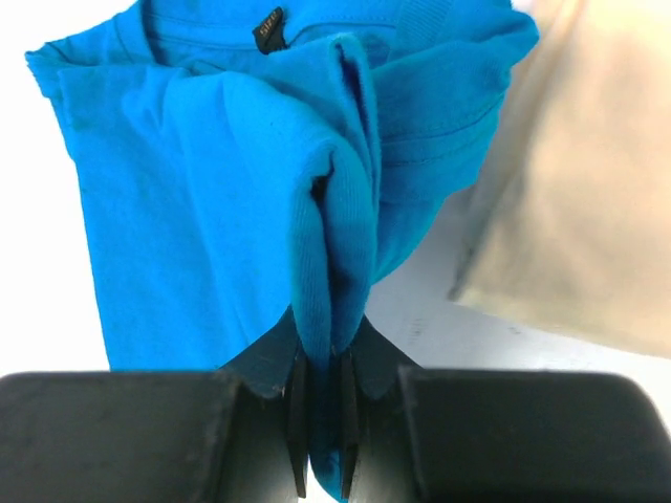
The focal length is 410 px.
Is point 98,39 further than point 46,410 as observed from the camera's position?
Yes

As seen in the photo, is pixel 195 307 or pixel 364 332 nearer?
pixel 364 332

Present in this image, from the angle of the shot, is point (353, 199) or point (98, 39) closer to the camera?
point (353, 199)

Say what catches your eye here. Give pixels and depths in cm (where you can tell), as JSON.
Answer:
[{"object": "folded deep blue t-shirt", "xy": [209, 189]}, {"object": "cream t-shirt", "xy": [587, 210], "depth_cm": 19.9}]

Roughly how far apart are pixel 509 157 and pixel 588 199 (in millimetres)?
43

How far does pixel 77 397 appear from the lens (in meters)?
0.030

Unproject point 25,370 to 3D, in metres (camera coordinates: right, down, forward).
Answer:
(-0.229, 0.089, 0.294)

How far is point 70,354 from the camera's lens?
27.9 centimetres

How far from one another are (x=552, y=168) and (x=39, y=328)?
1.091 feet

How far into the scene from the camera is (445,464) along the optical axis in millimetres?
28

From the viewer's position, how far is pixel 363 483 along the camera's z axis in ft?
0.213

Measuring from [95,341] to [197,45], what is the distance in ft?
0.663

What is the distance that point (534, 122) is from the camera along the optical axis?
19.4cm

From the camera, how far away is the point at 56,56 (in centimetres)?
20.4

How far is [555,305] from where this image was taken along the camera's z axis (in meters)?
0.216

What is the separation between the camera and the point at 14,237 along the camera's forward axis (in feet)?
0.835

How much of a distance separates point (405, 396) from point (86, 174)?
0.233 metres

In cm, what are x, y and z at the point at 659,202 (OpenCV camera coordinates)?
(15.4, -2.2, 19.2)
